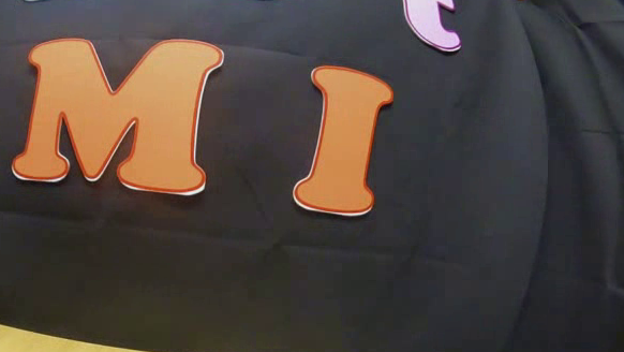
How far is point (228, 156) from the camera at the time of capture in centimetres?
57.5

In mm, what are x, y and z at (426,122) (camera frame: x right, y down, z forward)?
(239, -131, 684)

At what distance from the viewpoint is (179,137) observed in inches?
21.60

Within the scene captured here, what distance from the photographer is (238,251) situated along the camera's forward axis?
589mm

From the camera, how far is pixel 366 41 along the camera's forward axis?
0.65 meters

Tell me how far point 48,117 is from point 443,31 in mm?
846

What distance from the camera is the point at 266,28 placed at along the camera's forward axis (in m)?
0.59

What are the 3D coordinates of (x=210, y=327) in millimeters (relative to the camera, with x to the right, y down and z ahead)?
(-187, 331, 586)

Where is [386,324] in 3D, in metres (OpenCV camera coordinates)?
(0.182, 0.350, 0.687)

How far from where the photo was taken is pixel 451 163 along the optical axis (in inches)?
27.75

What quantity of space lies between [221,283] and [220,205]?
16.6 centimetres

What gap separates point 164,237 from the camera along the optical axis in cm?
55.0

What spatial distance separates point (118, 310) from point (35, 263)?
0.20m

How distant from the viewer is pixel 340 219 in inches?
25.07

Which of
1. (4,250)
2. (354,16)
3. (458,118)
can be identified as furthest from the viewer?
(458,118)

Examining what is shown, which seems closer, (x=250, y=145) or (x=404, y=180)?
(x=250, y=145)

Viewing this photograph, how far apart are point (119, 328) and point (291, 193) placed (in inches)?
17.73

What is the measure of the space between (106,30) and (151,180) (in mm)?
347

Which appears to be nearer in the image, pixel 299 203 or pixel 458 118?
pixel 299 203

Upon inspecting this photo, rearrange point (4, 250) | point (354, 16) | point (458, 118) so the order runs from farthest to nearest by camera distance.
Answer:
point (458, 118)
point (354, 16)
point (4, 250)

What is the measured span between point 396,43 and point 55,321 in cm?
96.1

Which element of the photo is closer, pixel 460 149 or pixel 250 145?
pixel 250 145

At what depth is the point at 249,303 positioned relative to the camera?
0.60 m
